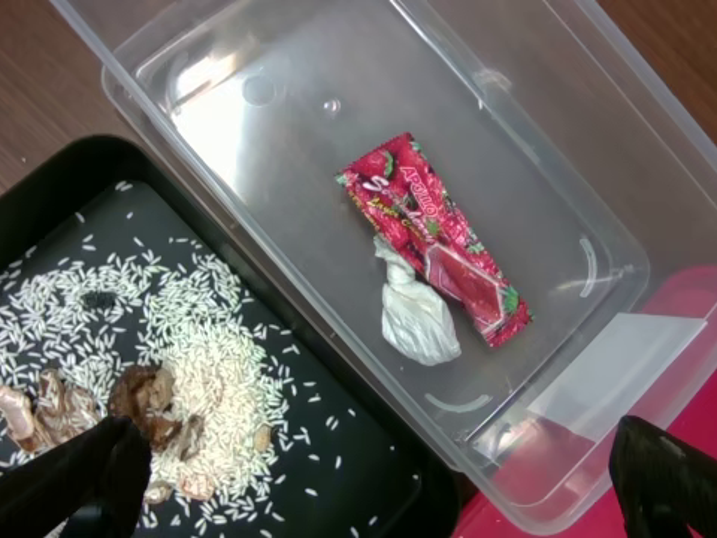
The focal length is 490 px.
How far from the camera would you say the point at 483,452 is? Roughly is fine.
approximately 28 cm
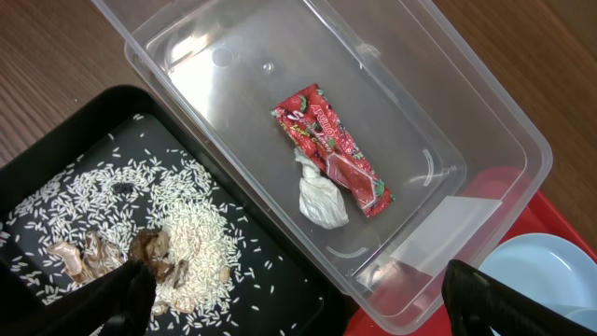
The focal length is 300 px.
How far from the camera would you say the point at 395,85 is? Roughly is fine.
approximately 32 cm
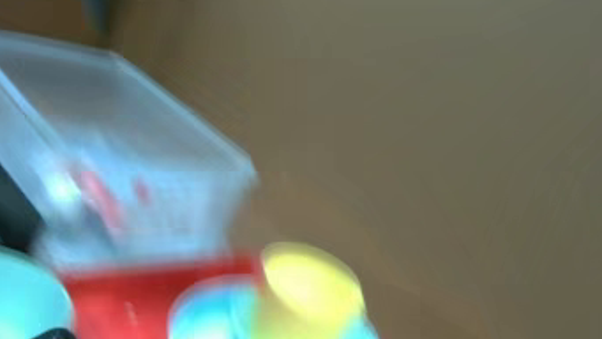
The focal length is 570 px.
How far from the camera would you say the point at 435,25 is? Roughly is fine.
approximately 71 cm
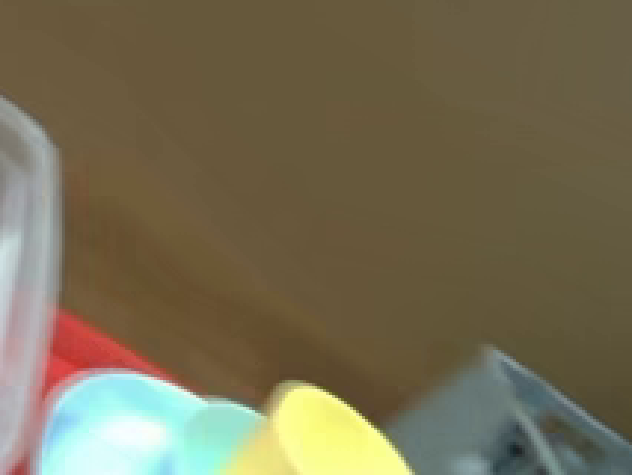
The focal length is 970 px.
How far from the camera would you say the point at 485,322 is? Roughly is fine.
approximately 75 cm
